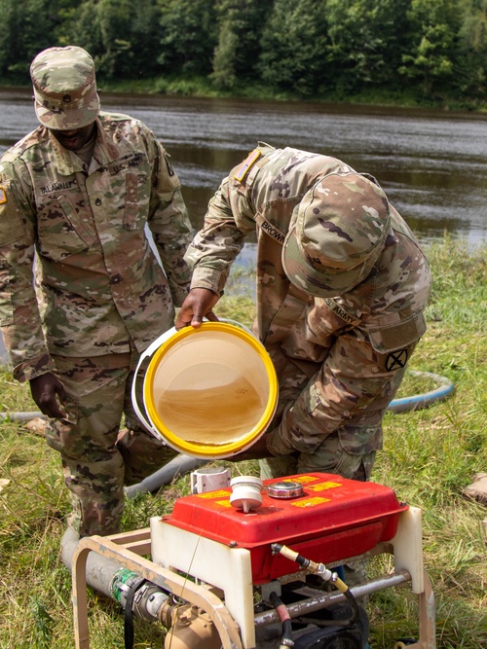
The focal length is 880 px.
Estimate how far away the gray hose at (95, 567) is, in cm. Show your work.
Edges: (60, 552), (118, 596)
Physical size ≈ 22.3 cm
Size in pixels = √((118 - 60)² + (596 - 552)²) = 73 px
Depth = focal length · physical size / size in pixels = 880 · 22.3 / 73 = 268.8 cm
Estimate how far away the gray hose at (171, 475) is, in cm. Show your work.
Edges: (125, 496), (196, 458)
Physical size ≈ 36.8 cm
Size in pixels = √((196 - 125)² + (496 - 458)²) = 81 px
Depth = focal length · physical size / size in pixels = 880 · 36.8 / 81 = 399.8 cm
